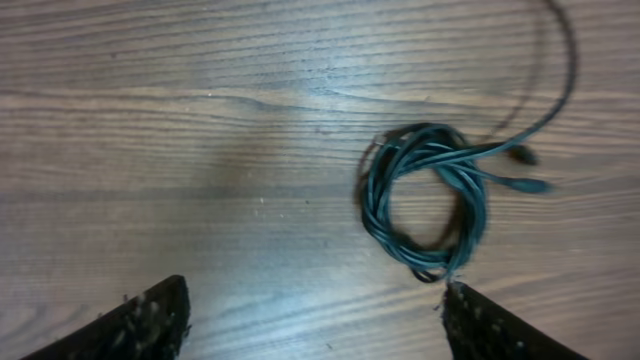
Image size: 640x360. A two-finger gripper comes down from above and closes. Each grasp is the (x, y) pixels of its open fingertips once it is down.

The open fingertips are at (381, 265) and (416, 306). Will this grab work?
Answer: No

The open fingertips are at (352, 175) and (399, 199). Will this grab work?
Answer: Yes

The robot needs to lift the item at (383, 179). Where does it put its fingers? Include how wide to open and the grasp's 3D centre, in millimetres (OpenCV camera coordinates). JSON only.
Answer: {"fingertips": [[437, 214], [491, 232]], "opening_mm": 53, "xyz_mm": [120, 36, 272]}

